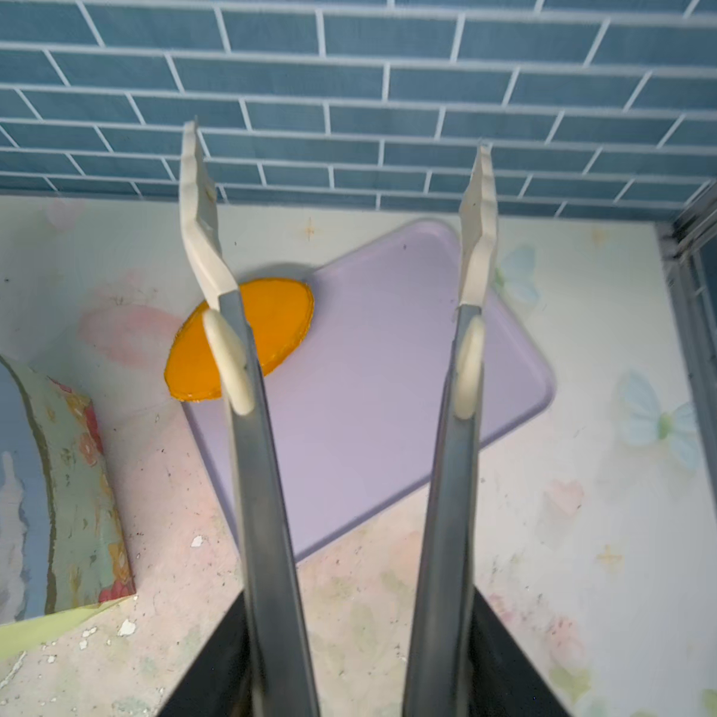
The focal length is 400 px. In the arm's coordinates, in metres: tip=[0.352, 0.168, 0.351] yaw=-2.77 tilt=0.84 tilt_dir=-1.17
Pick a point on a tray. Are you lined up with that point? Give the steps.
Tray: pixel (377, 384)
Going straight down, the gripper lands at: (360, 558)
Gap right in the picture ~ 0.023 m
Gap up in the picture ~ 0.172 m
Picture right, in the arm's axes = (cos(yaw), sin(yaw)) = (cos(-2.77), sin(-2.77)) = (-0.932, -0.363)
Picture up, in the arm's axes = (-sin(yaw), cos(yaw)) = (0.363, -0.932)
Move = gap right * picture right + gap up * picture up = 0.023 * (-0.932, -0.363) + 0.172 * (0.363, -0.932) = (0.041, -0.169) m
Target = tip + move = (0.352, 0.168) + (0.041, -0.169) = (0.393, -0.001) m
Distance to move = sqrt(0.041**2 + (-0.169)**2) = 0.174 m
Lined up (within 0.02 m)? 0.174 >= 0.02, so no
